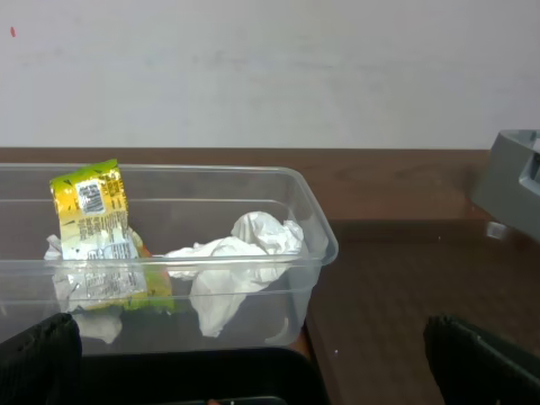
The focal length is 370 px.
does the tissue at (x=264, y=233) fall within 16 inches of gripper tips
yes
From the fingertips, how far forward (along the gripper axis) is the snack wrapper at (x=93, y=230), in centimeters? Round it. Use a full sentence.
For the fingertips to be even with the snack wrapper at (x=93, y=230), the arm must advance 17 centimeters.
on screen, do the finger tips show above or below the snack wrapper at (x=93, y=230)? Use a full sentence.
The finger tips appear below the snack wrapper at (x=93, y=230) in the image.
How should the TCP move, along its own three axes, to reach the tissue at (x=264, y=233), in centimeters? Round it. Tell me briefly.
Shift 1 centimeter right, 9 centimeters down and 20 centimeters forward.
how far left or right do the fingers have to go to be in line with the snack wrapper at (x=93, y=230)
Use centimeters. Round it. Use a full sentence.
Lining my fingers up with the snack wrapper at (x=93, y=230) takes a sideways move of 12 centimeters left.
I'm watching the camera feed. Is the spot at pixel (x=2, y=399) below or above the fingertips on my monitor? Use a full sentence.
In the shot, the spot at pixel (x=2, y=399) is below the fingertips.
